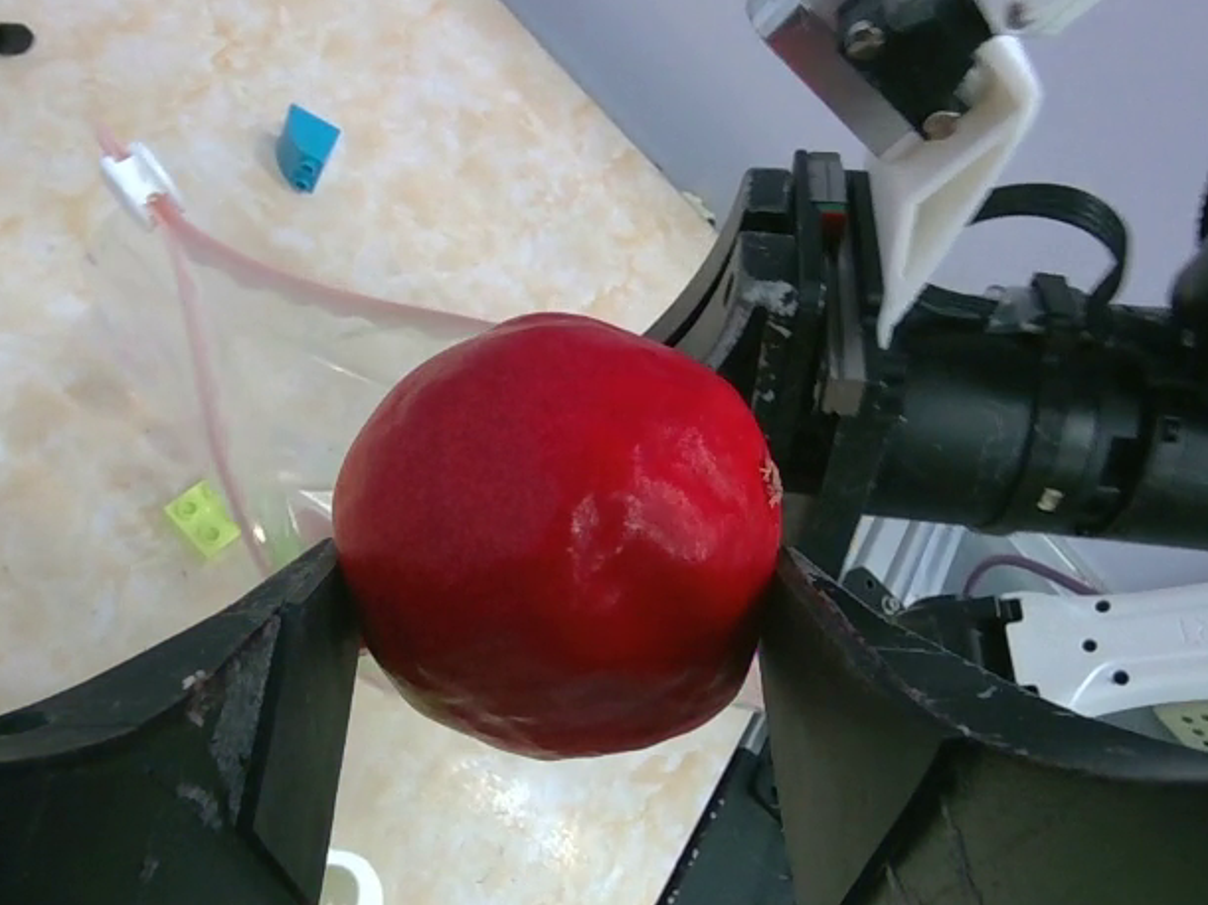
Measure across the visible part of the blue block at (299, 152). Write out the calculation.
Physical size ≈ 4.3 cm
Edges: (286, 181), (318, 115)
Size in pixels = √((318 - 286)² + (181 - 115)²) = 73 px
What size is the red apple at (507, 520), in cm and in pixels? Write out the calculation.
Physical size ≈ 6.5 cm
Edges: (342, 465), (758, 604)
Size in pixels = √((758 - 342)² + (604 - 465)²) = 439 px
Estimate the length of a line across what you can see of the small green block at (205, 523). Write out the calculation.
Physical size ≈ 3.6 cm
Edges: (182, 492), (225, 549)
Size in pixels = √((225 - 182)² + (549 - 492)²) = 71 px
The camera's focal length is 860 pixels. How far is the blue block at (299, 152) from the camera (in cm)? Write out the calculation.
Distance = focal length · physical size / size in pixels = 860 · 4.3 / 73 = 50.7 cm
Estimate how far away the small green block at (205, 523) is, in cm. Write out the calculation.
Distance = focal length · physical size / size in pixels = 860 · 3.6 / 71 = 43.6 cm
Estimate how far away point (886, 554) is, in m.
0.660
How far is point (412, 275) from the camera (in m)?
0.540
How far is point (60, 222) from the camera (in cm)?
44.3
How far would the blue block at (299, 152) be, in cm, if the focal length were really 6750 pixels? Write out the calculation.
Distance = focal length · physical size / size in pixels = 6750 · 4.3 / 73 = 397.6 cm
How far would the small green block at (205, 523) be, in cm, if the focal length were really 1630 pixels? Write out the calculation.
Distance = focal length · physical size / size in pixels = 1630 · 3.6 / 71 = 82.6 cm
